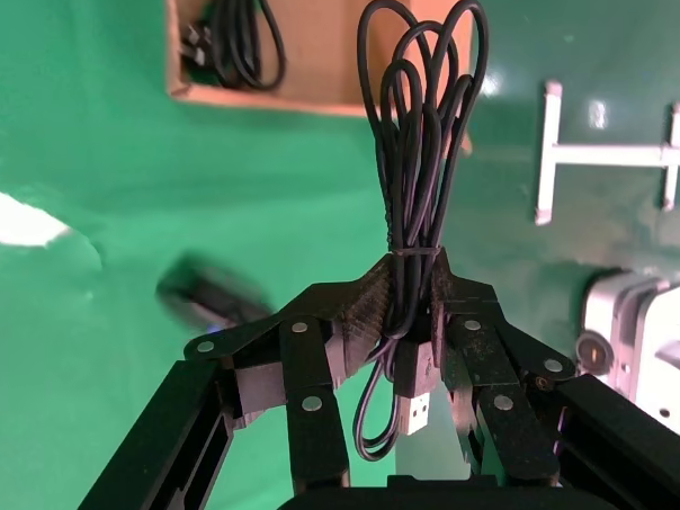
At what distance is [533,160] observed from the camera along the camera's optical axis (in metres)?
0.552

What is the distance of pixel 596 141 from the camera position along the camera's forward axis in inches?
23.84

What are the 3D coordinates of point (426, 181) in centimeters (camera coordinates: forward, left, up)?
(13.7, -2.5, 2.1)

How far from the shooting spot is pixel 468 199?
0.513 meters

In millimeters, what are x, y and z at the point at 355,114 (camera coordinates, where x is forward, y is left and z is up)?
(414, -14, 119)

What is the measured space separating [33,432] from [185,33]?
0.290m

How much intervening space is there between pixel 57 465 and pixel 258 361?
33.2 centimetres

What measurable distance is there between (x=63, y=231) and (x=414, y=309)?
0.285 metres

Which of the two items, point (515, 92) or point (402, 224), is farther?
point (515, 92)

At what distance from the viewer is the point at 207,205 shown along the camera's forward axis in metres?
0.382

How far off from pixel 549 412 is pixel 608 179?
25.24 inches

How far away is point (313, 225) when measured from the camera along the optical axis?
42.8 centimetres

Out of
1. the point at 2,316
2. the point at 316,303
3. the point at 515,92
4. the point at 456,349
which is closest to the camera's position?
the point at 456,349

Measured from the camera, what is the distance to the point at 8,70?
31.2 centimetres

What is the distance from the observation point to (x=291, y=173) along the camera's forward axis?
1.346ft

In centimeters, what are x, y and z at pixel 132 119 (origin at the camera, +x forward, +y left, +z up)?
(34.9, 14.2, 9.3)

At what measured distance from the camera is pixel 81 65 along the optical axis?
1.081ft

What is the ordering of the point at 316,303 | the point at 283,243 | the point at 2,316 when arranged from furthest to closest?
1. the point at 283,243
2. the point at 2,316
3. the point at 316,303

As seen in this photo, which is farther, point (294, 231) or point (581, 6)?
point (581, 6)

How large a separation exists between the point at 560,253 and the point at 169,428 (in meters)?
0.608

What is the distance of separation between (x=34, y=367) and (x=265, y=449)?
195 millimetres

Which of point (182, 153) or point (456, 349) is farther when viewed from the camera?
point (182, 153)

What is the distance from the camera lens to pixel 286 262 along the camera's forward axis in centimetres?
42.1
